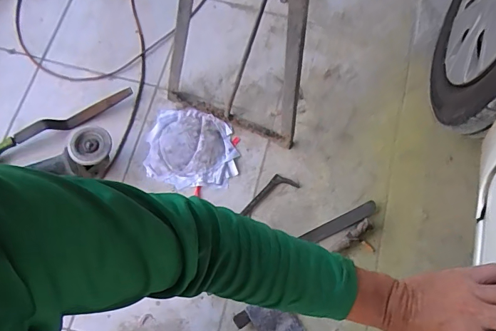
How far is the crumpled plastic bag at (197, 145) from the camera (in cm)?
97.0
